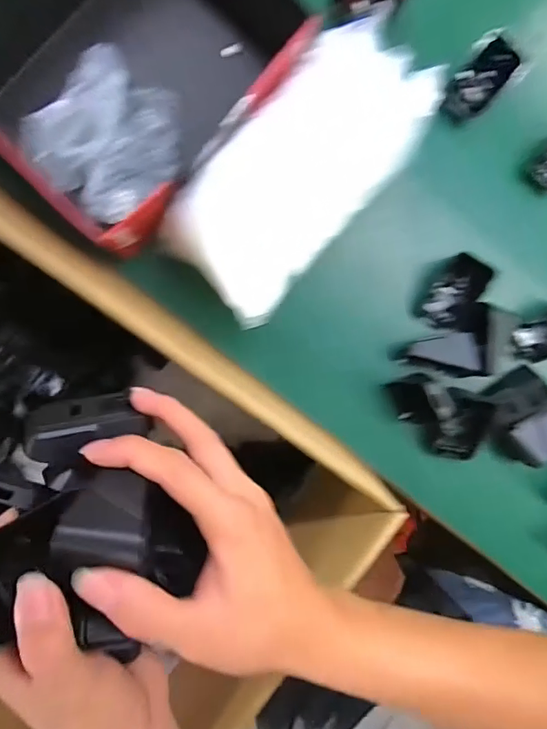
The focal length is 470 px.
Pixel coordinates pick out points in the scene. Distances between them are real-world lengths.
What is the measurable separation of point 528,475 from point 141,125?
1.614 feet

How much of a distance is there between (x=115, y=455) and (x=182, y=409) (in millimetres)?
56

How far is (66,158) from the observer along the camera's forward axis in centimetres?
39.6

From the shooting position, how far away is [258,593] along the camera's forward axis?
227 millimetres

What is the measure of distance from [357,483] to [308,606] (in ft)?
0.54

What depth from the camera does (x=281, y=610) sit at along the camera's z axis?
9.16 inches

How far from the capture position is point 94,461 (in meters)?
0.23

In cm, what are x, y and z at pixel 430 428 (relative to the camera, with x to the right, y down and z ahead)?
(15.5, 6.3, 46.7)

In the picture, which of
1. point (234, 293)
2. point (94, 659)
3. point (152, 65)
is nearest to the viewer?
point (94, 659)

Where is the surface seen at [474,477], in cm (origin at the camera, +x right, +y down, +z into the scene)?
(20.0, 11.2, 46.9)

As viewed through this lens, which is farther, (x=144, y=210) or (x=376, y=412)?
(x=376, y=412)

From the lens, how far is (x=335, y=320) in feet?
1.58

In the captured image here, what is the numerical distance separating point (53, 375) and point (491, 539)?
1.726ft

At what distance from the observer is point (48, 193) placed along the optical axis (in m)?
0.36

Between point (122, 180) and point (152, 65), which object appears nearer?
point (122, 180)

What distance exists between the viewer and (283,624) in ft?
0.76

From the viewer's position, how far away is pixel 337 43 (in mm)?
353

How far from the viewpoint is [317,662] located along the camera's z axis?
0.775ft

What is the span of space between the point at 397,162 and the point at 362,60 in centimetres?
7.8

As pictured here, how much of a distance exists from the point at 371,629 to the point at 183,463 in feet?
0.44

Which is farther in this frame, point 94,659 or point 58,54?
point 58,54

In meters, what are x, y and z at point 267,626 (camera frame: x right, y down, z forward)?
(-0.003, 0.126, 0.227)

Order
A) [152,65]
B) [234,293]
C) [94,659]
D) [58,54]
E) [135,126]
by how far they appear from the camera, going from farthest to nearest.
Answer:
[152,65] > [58,54] > [135,126] > [234,293] > [94,659]
